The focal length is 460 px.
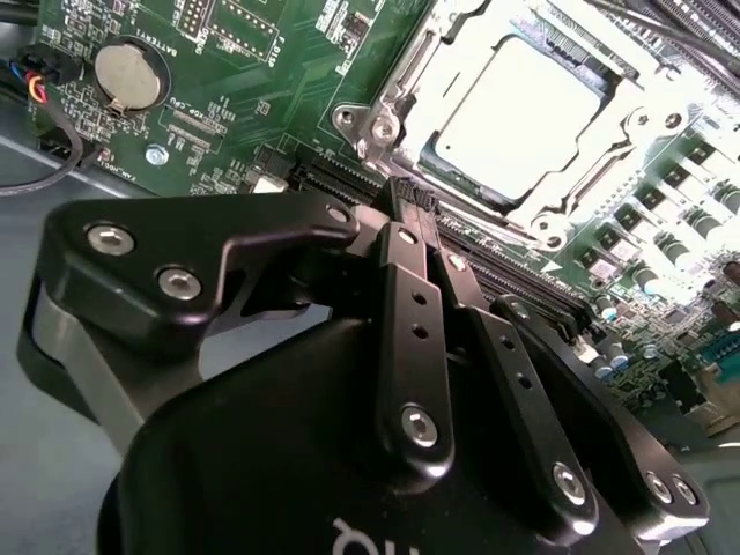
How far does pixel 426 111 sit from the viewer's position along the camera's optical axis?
14.5 cm

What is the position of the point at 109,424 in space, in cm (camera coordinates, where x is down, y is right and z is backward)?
(2.3, -4.0, -7.0)

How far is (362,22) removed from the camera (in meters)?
0.137

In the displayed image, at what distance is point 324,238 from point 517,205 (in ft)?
0.287

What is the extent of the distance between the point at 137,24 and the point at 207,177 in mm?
52

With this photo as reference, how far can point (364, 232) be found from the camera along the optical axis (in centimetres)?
12.9

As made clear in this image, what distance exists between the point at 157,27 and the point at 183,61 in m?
0.011

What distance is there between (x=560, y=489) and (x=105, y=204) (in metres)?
0.088

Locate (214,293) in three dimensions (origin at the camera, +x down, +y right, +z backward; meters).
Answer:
(0.003, -0.025, -0.076)

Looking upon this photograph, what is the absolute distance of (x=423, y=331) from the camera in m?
0.090

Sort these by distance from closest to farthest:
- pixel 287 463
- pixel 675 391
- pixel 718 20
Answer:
1. pixel 287 463
2. pixel 718 20
3. pixel 675 391

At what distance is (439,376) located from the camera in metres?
0.080

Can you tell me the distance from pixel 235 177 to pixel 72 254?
0.345ft

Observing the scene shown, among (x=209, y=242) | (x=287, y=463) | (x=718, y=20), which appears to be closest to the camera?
(x=287, y=463)

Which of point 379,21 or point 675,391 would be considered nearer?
point 379,21

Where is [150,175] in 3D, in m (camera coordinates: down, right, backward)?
(-0.037, -0.080, -0.168)

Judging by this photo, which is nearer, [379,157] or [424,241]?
[424,241]

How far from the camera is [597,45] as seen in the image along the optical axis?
0.450 ft

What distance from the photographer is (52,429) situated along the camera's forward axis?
0.255 m

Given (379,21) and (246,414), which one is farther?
(379,21)

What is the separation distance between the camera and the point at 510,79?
0.139 meters

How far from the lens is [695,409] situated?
0.666 ft

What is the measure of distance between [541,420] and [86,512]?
0.260m
